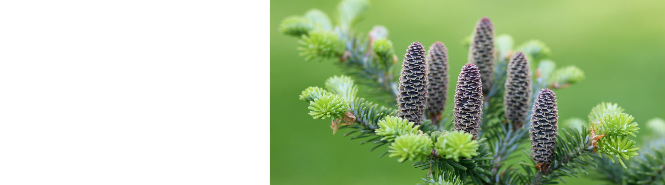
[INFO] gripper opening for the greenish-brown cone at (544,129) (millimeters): 19
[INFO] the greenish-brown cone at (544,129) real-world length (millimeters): 56
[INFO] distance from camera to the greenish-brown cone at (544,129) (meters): 0.315
